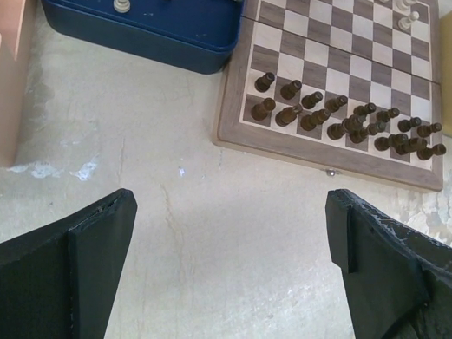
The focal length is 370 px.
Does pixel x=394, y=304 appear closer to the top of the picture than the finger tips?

no

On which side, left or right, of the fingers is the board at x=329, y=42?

right

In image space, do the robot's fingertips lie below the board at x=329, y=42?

yes

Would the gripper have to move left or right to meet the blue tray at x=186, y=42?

left

